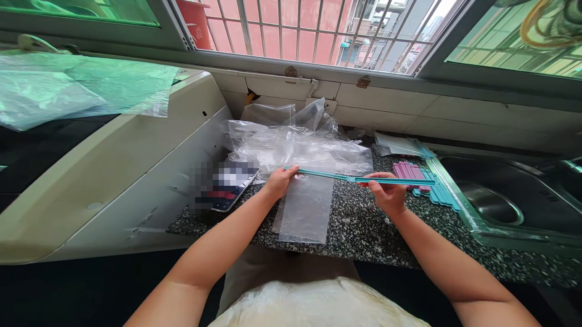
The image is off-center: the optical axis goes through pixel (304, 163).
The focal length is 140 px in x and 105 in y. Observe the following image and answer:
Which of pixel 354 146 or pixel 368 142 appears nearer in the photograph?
pixel 354 146

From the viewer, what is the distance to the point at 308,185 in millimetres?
320

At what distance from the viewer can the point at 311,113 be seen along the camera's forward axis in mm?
550

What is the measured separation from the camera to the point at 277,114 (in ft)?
1.670

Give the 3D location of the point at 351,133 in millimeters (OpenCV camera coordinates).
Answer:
(193, -160, 584)

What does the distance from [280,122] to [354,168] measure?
0.344 m

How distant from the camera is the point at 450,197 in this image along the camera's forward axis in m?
0.397

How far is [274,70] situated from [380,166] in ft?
1.798

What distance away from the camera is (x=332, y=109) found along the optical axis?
0.562 meters

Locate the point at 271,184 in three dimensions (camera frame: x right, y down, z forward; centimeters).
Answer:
(-6.8, 5.7, 29.4)

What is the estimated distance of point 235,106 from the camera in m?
0.592

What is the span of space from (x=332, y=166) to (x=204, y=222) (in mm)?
326

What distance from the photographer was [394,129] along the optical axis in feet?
2.081

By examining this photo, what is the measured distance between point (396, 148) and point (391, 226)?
1.130ft

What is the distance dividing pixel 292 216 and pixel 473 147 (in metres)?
0.947

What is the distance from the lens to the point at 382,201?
0.896 feet

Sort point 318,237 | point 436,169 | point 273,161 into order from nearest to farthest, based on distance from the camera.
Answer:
point 318,237, point 273,161, point 436,169

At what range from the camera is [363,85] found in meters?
0.475

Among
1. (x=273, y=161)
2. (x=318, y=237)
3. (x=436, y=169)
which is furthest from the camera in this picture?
(x=436, y=169)

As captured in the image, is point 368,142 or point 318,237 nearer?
point 318,237

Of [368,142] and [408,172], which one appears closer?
[408,172]

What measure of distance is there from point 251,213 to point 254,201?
2.9 centimetres

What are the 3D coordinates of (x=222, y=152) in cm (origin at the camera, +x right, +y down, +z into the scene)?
(-30.2, -5.4, 52.8)
